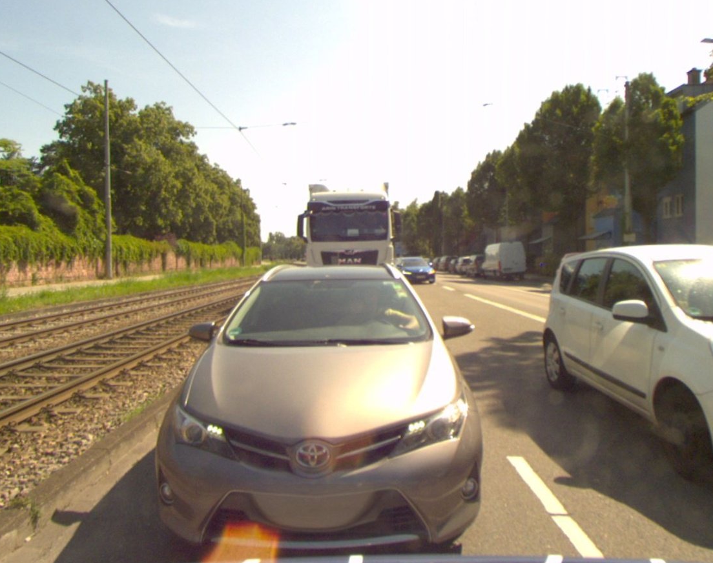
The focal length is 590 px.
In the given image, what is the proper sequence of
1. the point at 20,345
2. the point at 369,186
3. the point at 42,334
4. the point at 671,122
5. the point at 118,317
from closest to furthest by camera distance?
the point at 20,345 → the point at 42,334 → the point at 118,317 → the point at 369,186 → the point at 671,122

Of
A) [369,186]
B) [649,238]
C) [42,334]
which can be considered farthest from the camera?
[649,238]

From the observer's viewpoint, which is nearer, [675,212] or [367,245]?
[367,245]

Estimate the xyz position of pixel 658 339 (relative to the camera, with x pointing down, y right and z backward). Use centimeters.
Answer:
(46, 240, -468)

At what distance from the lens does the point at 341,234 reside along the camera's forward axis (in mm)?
18685

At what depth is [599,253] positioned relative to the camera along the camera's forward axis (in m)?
37.7

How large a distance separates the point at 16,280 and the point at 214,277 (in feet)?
39.4

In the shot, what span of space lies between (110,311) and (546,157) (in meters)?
30.8

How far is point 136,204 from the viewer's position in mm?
49550

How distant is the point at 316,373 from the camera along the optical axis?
3.54m

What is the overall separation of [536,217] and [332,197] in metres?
44.5

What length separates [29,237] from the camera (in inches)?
1003

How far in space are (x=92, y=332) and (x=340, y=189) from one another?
8.25 metres

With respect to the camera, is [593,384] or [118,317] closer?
[593,384]

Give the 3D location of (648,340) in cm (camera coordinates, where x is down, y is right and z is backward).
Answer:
(44, 220, -445)

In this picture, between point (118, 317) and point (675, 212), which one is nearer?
point (118, 317)

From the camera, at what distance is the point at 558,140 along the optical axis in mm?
39451

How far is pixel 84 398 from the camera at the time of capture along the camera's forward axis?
275 inches

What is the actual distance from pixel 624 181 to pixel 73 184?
3011cm

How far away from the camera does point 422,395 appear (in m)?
3.28

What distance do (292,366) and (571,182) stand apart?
38921mm

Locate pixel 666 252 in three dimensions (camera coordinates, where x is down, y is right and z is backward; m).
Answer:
(-1.70, 18.03, -34.16)

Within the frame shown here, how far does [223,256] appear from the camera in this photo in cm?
7111
